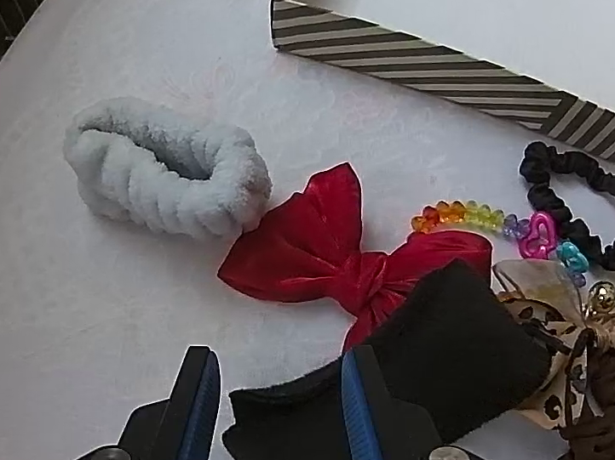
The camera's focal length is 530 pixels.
### Compared with the fluffy grey scrunchie, which side is the red bow on in the image, left or right?
right

### Is the striped tray at x=303, y=31 on the right-hand or left-hand side of the fluffy grey scrunchie in this picture?
right

### Does the fluffy grey scrunchie have a width above 3 cm?
yes

### On the screen, to get to the red bow, which vertical direction does the fluffy grey scrunchie need to take?
down

